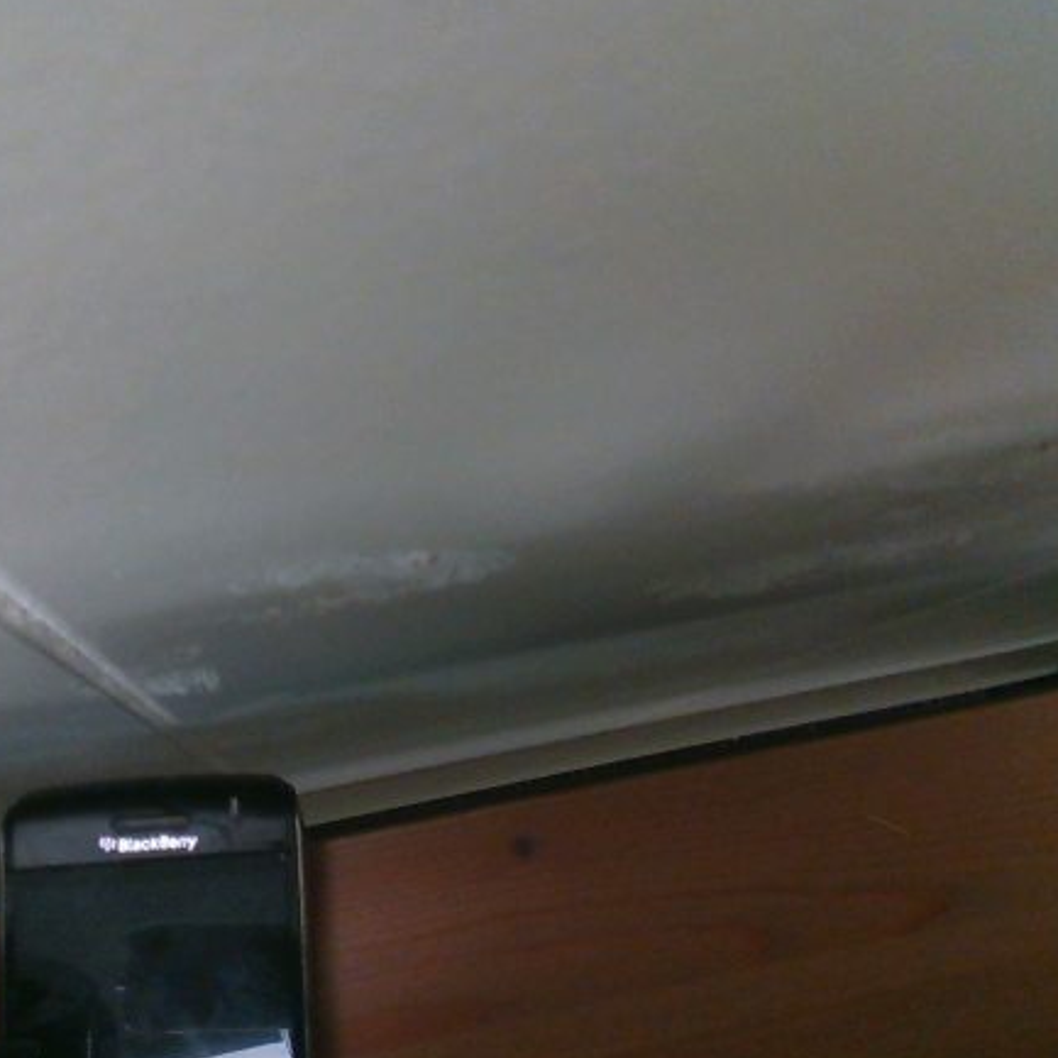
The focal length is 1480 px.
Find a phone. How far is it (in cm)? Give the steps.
Location: (157, 985)
Edges: (1, 941), (304, 941)
Span in pixels = 304 - 1 = 303 px
Real span: about 5.6 cm
Distance = focal length * real span / span in pixels = 1480 * 5.6 / 303 = 27.4 cm
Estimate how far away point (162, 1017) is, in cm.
27.9
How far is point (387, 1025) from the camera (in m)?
0.30
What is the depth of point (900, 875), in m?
0.31
